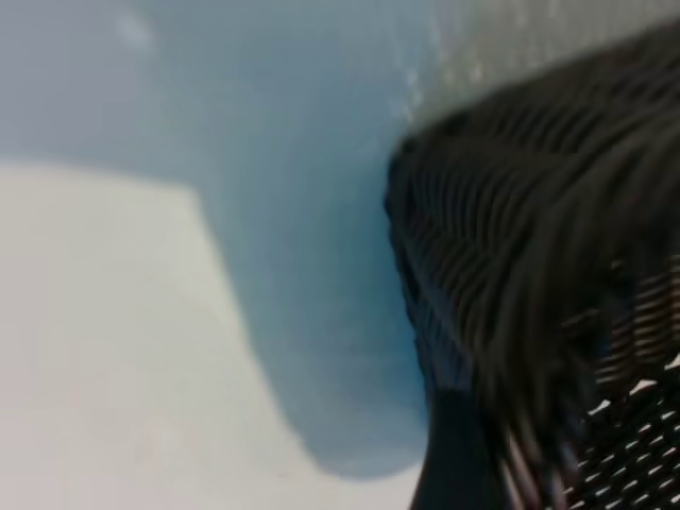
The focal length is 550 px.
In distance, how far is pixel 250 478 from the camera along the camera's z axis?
178mm

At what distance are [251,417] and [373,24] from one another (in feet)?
0.383

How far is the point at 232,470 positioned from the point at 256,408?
23 millimetres

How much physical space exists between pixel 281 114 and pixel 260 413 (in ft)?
0.301

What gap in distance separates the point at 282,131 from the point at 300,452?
10.8 centimetres

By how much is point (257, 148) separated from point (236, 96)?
13mm

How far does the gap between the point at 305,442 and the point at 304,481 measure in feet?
0.060

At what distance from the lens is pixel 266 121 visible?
0.432 feet

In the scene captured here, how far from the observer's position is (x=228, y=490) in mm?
177

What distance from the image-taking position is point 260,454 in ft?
0.579

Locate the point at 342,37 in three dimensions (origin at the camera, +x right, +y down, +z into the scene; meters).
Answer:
(-0.001, -0.048, 0.130)

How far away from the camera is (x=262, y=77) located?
12.7cm

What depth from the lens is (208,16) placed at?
11.7 cm

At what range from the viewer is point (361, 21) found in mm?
130

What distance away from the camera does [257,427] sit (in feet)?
0.562

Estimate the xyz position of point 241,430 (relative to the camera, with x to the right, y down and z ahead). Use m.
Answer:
(-0.032, 0.058, 0.169)

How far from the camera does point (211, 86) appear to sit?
0.124 meters

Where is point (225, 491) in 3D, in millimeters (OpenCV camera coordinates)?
(-38, 79, 177)
